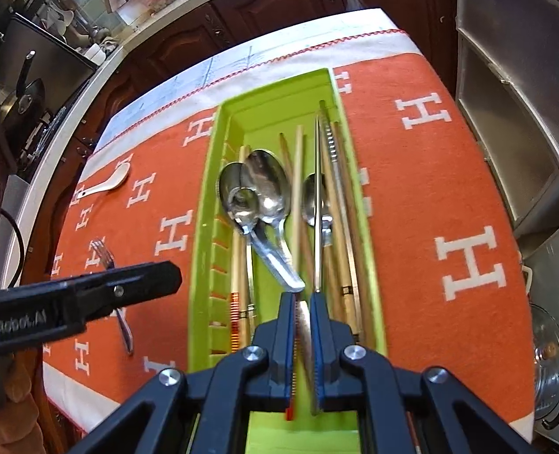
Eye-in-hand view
1. Tell me the distance from the viewpoint to the thin metal utensil near (318,208).
19.3 centimetres
2. Depth reading at pixel (257,13)?
63.6 centimetres
3. Distance of pixel (144,368) from the lens?
21.5 centimetres
4. Q: distance between pixel (320,303) and the thin metal utensil near (318,208)?
9.6 centimetres
